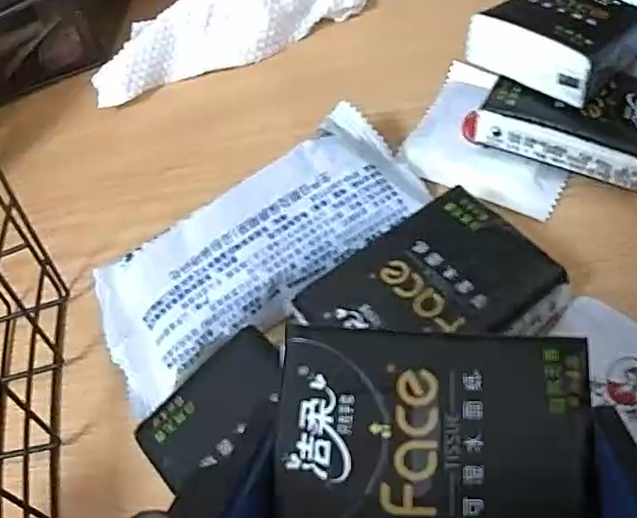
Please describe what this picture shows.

Several black tissue packs and some white packets lie on a wooden table, with a crumpled white sheet at the top and part of a black wire basket at the left.

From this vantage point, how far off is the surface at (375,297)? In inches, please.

6.1 in.

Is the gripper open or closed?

The gripper's fingers are apart, with a black pack between them.

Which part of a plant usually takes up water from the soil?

The roots

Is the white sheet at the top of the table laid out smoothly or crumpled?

Crumpled

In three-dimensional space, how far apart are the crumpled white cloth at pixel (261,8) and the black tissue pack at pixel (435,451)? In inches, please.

9.1 in.

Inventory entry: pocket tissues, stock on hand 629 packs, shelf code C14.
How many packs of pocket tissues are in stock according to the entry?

The entry lists 629 packs in stock.

